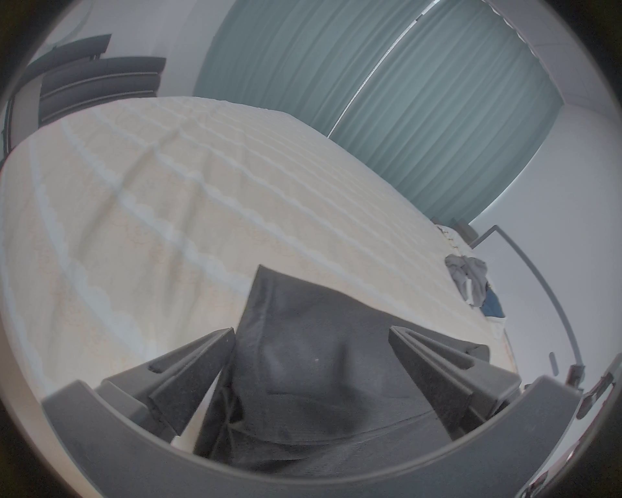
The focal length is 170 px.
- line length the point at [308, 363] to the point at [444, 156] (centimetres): 185.9
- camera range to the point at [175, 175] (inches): 5.9
